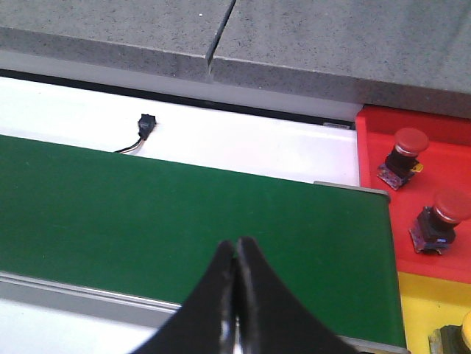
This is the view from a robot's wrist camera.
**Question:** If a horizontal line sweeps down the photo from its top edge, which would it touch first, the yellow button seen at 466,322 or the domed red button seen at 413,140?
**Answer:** The domed red button.

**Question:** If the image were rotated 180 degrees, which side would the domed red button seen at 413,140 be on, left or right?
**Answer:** Left.

